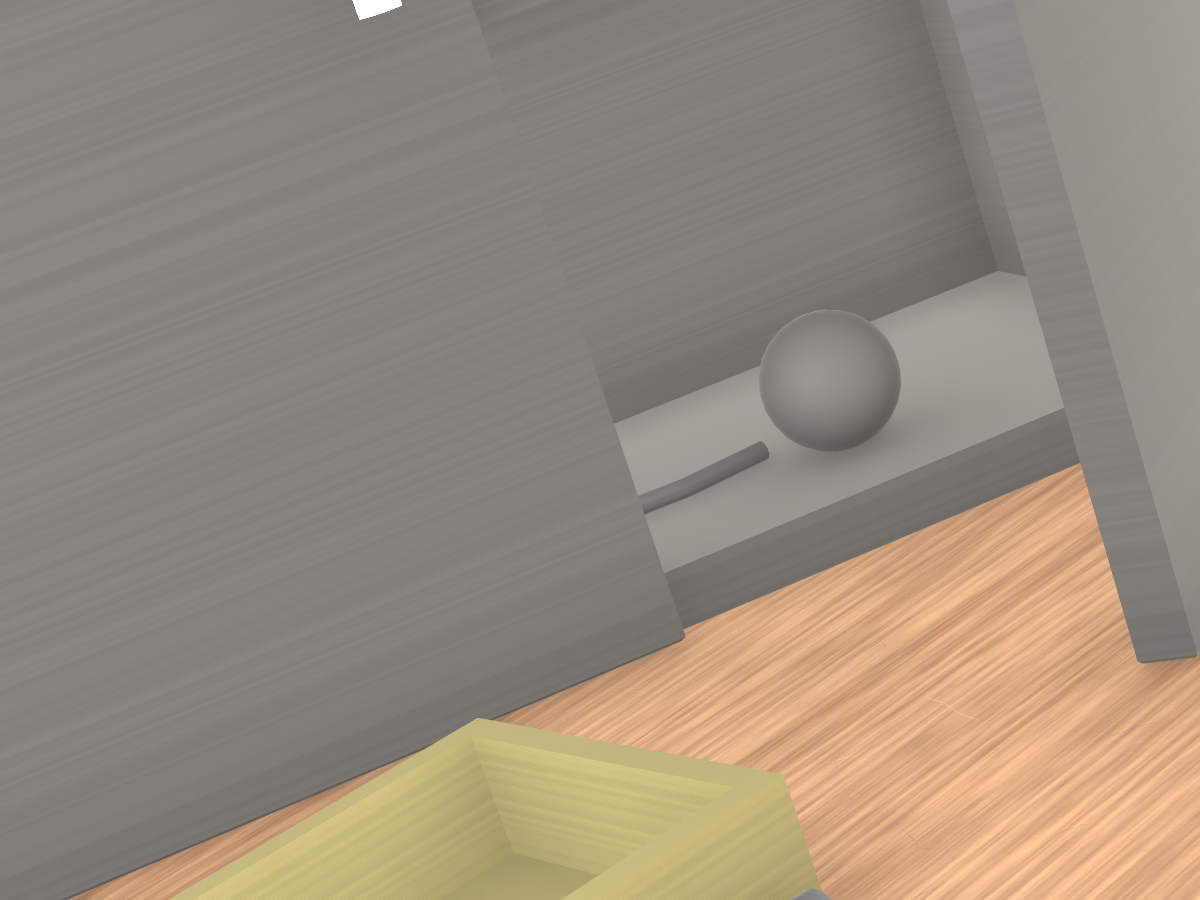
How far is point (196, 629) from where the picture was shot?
0.641 m

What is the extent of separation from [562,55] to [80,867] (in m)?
0.341

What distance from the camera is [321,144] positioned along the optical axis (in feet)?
2.068

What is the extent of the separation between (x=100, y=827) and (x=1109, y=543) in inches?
10.66

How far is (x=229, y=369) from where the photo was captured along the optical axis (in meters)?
0.633

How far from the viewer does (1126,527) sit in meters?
0.553

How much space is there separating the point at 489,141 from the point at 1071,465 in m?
0.203

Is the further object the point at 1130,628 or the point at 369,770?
the point at 369,770

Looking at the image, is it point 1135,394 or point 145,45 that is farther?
point 145,45

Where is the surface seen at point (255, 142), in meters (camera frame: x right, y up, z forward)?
(-0.087, 0.078, 0.626)

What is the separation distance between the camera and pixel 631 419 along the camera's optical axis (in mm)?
870

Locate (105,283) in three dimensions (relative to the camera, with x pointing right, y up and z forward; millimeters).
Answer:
(-124, 42, 621)

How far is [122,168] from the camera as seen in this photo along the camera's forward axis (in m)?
0.617

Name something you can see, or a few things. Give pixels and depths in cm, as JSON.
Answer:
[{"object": "ball", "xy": [829, 380], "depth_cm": 72.4}]

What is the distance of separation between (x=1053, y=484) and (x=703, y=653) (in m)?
0.119

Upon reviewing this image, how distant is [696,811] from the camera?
48.5cm

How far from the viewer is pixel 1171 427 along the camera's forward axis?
567 mm

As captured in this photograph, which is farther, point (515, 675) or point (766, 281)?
point (766, 281)
